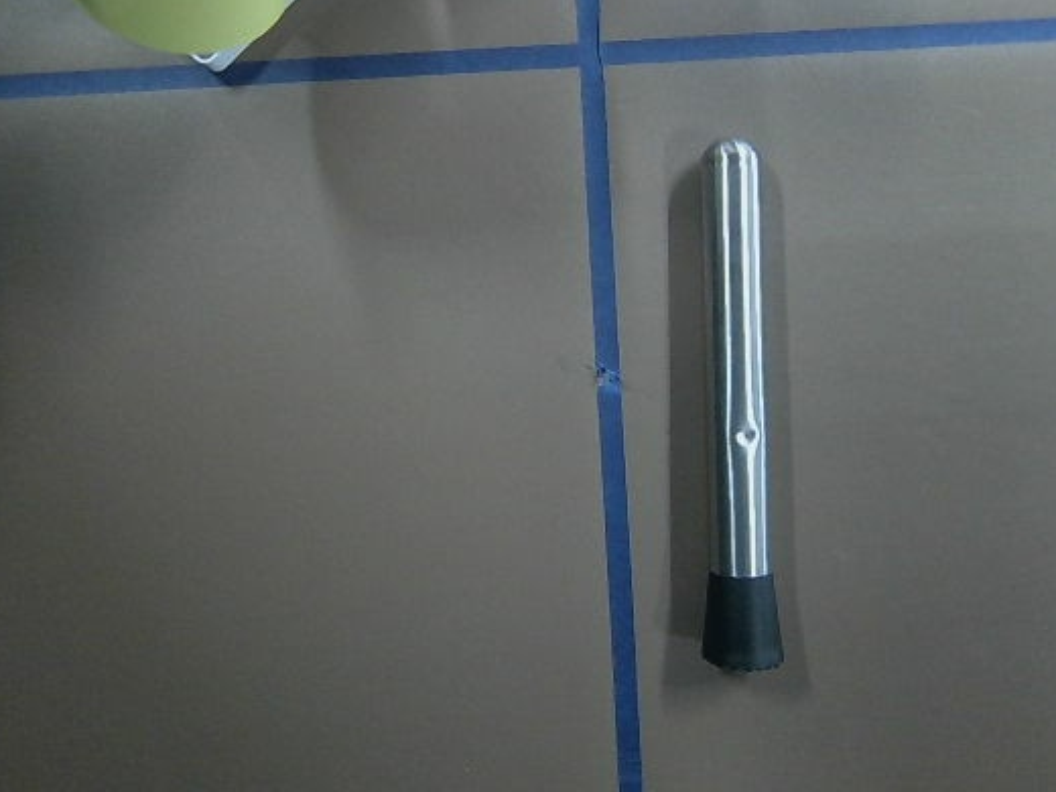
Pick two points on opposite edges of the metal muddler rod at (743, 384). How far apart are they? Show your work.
Physical size ~ 20.5 cm
Opposite edges: (743, 143), (743, 671)
Size in pixels = 671 - 143 = 528 px
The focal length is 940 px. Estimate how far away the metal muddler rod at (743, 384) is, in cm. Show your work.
Distance = focal length * physical size / size in pixels = 940 * 20.5 / 528 = 36.5 cm
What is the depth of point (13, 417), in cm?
38.7
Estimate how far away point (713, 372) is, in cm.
37.6
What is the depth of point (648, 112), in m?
0.39
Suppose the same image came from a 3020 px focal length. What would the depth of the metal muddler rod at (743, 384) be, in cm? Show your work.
Distance = focal length * physical size / size in pixels = 3020 * 20.5 / 528 = 117.3 cm
